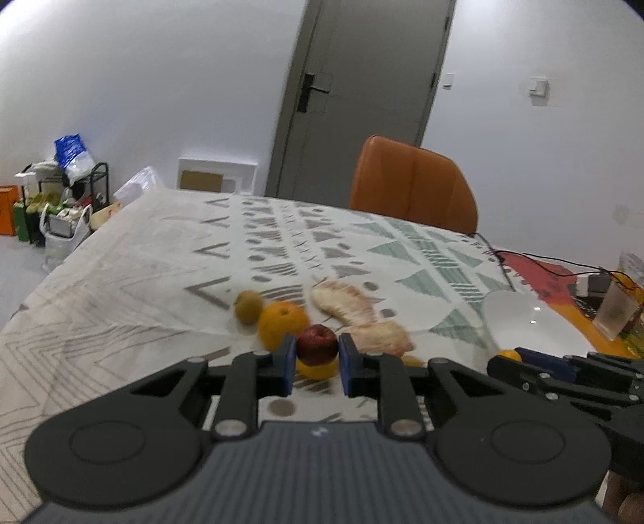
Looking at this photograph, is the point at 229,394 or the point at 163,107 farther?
the point at 163,107

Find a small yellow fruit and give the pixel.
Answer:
(320, 370)

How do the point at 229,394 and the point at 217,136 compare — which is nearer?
the point at 229,394

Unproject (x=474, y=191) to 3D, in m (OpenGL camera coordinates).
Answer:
(0.735, 0.367, -1.248)

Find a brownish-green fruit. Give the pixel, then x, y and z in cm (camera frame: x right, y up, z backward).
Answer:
(248,307), at (-5.7, -3.1, -23.4)

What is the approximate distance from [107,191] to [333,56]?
1.51 meters

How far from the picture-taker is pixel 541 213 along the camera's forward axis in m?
0.88

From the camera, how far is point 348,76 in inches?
55.82

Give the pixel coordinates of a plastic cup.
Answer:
(616, 312)

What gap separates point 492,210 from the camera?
1.14 metres

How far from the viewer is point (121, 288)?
227mm

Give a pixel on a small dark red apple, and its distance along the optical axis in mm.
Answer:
(317,343), 138 mm

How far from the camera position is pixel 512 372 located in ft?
0.48

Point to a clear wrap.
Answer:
(354,312)

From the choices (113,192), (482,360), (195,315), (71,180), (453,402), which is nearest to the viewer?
(453,402)

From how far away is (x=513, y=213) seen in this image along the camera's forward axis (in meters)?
1.02

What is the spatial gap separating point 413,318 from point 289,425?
260mm

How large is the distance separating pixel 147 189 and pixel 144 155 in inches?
11.35

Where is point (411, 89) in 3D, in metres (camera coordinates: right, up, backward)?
(0.552, 1.077, -1.503)

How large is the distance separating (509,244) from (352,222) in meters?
0.90

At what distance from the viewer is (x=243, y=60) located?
127.1 centimetres

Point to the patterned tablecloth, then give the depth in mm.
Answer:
(121, 282), 234 mm

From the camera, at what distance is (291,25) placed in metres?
1.21
